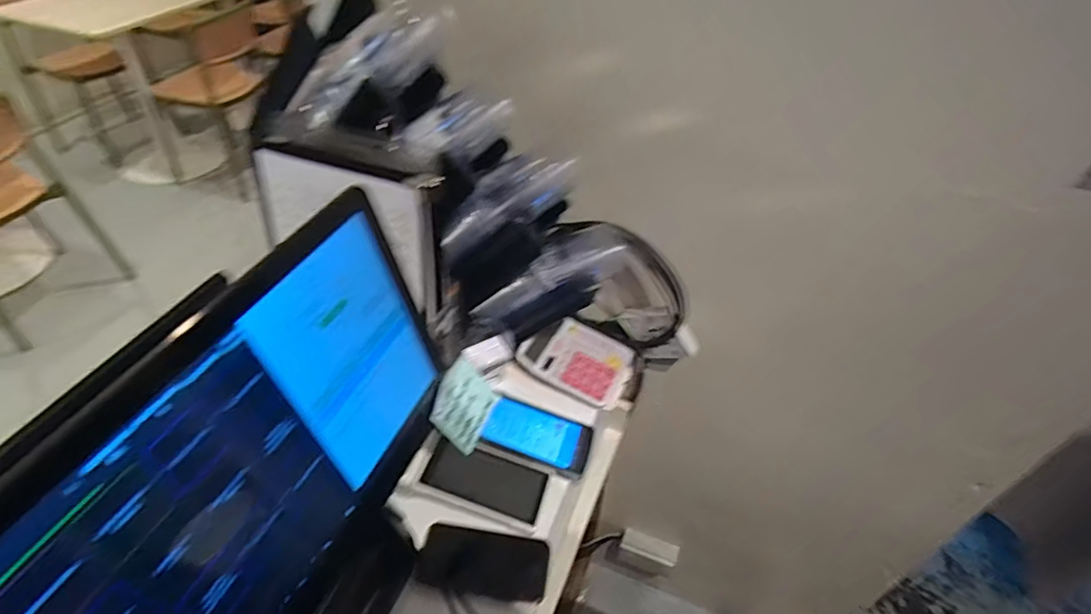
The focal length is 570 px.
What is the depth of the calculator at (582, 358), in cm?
83.9
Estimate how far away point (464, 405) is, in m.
0.580
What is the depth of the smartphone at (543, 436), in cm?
73.5
